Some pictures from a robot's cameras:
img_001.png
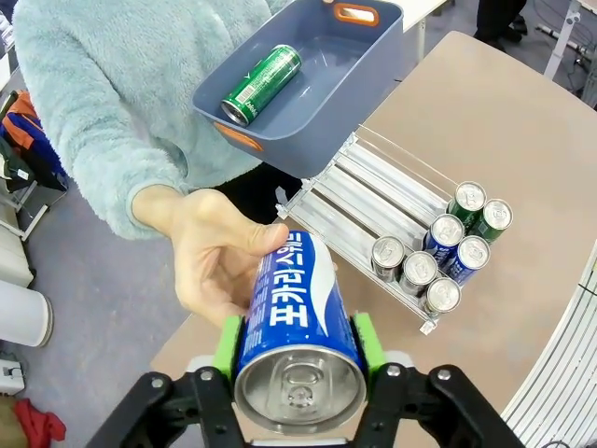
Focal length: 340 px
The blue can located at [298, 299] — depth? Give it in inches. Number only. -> 5.3
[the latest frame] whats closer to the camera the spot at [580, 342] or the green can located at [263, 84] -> green can located at [263, 84]
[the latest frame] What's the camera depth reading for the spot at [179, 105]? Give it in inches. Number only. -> 19.3
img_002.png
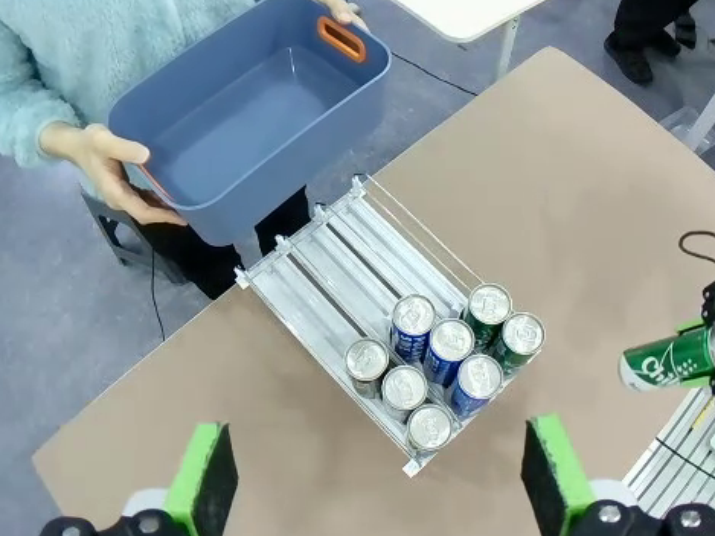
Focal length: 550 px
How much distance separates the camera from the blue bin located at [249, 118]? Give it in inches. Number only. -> 25.6
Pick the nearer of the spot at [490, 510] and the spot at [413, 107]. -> spot at [490, 510]
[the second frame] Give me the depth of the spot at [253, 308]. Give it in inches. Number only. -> 31.1
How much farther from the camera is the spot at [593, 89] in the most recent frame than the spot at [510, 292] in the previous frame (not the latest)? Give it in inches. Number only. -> 15.6
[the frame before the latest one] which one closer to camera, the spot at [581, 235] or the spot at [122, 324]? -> spot at [581, 235]
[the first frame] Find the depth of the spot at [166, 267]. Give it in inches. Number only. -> 67.3
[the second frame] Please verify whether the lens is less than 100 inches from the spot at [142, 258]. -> yes
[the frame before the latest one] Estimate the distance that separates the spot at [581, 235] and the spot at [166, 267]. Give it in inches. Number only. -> 70.1
